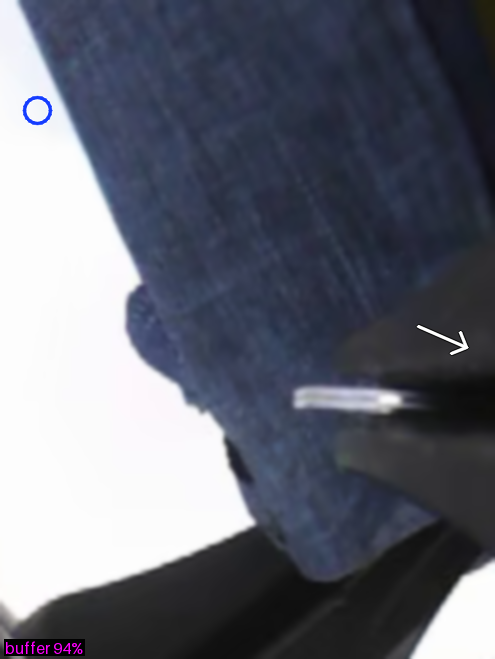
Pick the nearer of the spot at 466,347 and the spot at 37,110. spot at 466,347
